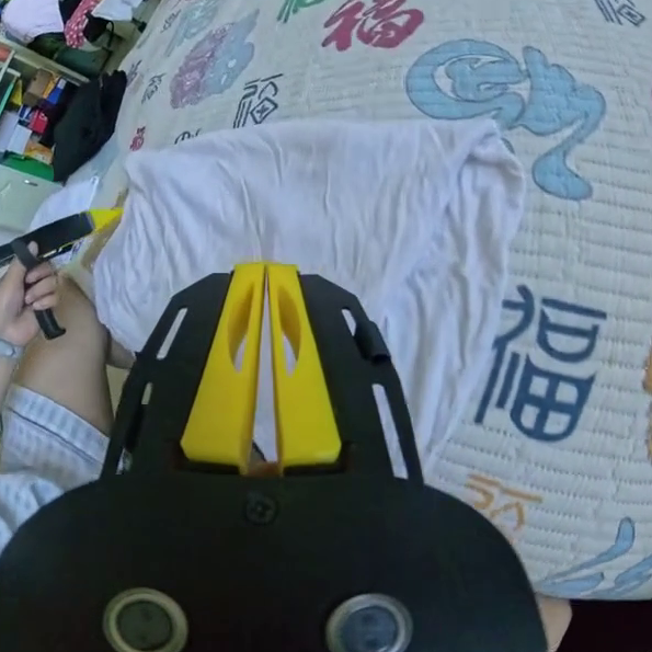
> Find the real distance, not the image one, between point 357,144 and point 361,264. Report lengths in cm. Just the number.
9.5
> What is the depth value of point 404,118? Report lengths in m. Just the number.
0.194
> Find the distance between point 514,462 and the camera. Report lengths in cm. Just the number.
16.3
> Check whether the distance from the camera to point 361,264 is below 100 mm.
No.
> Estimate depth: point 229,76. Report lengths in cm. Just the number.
28.2
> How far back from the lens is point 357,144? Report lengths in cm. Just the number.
21.0
